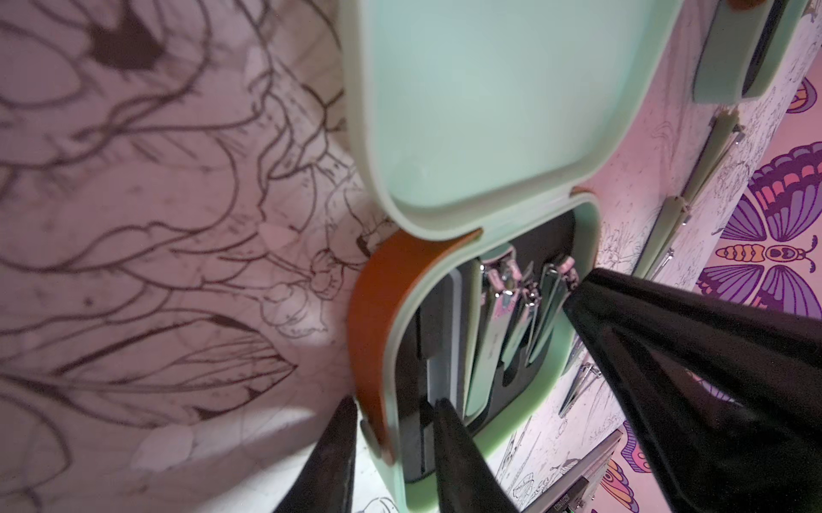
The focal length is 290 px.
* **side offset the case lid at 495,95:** 2 cm right.
